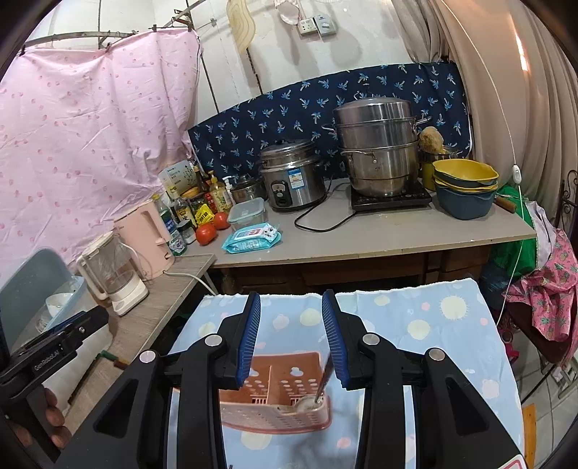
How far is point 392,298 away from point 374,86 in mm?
876

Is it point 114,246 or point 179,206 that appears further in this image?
point 179,206

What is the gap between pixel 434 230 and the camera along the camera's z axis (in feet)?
1.77

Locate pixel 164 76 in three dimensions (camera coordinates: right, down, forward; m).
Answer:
(-0.645, -0.855, 0.772)

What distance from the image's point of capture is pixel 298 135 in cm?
97.1

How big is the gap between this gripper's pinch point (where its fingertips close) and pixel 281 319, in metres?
0.34

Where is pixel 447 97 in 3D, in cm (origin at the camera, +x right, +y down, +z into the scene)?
(66.5, -61.6, 62.2)

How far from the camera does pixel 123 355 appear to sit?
1.223ft

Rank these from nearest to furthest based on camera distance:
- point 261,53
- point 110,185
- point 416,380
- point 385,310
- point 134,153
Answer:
point 416,380 → point 385,310 → point 110,185 → point 134,153 → point 261,53

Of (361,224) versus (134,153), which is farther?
(134,153)

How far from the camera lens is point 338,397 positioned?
0.913ft

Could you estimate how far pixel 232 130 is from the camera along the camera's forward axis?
102.9 cm

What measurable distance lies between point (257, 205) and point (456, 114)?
0.95 m

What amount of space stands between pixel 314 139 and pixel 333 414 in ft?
3.39

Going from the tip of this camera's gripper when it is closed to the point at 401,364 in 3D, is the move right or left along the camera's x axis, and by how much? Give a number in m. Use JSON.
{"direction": "right", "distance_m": 0.036}

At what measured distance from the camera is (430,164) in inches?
27.18

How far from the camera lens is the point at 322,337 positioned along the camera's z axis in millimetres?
391

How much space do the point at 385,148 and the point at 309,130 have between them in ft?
1.54

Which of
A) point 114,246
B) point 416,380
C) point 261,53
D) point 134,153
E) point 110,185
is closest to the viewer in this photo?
point 416,380

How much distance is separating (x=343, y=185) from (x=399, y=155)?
0.44 meters

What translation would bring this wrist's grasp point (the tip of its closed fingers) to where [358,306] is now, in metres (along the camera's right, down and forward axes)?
(0.139, 0.094, 0.302)

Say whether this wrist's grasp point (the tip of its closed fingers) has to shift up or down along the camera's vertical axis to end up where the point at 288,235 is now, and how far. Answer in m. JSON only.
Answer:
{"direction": "up", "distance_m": 0.061}

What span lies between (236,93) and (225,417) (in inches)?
51.97

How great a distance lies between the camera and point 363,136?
0.60 m

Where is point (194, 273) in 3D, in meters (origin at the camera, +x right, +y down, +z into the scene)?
(-0.285, 0.092, 0.623)

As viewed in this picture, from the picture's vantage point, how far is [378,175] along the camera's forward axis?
0.65 metres

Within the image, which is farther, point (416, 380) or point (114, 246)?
point (114, 246)
